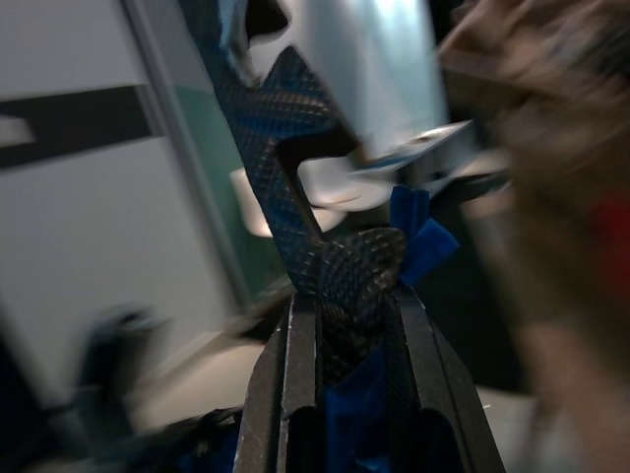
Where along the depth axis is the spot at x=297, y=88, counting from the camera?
About 4.4 inches

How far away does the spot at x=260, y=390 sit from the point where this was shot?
About 2.8 inches

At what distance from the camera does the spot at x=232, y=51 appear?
About 4.5 inches

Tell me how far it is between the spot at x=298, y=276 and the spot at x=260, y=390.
About 1.3 inches

